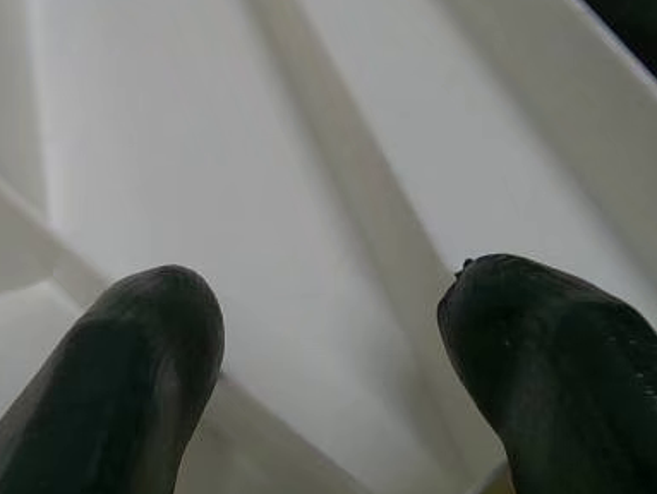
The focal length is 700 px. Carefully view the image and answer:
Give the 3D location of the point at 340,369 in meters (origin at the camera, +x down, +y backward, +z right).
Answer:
(0.022, -0.124, 0.002)

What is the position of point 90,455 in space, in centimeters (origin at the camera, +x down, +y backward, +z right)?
(1.8, -5.9, -2.1)

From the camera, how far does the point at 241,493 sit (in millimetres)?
111

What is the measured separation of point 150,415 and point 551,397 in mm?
41

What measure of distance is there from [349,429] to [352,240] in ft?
0.14

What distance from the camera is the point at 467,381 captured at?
97mm

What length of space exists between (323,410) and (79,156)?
0.08 m

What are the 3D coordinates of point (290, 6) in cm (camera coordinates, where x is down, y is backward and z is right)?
(-6.2, -17.8, -1.0)

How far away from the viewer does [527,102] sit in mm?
164

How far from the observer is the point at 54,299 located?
127 millimetres

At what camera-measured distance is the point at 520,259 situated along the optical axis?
0.10 metres

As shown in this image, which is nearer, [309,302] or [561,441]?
[561,441]

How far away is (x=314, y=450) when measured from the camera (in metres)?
0.11

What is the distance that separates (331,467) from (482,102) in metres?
0.09

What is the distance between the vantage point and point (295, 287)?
0.458ft

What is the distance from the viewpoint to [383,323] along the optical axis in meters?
0.13

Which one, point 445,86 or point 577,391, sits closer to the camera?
point 577,391

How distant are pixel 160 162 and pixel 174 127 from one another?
0.01 meters

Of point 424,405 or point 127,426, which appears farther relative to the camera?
point 424,405

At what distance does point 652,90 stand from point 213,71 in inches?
3.95

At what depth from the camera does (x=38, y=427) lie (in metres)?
0.06

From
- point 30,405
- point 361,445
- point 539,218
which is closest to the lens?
point 30,405

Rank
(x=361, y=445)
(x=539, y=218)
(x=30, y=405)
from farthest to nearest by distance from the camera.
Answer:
(x=539, y=218) → (x=361, y=445) → (x=30, y=405)
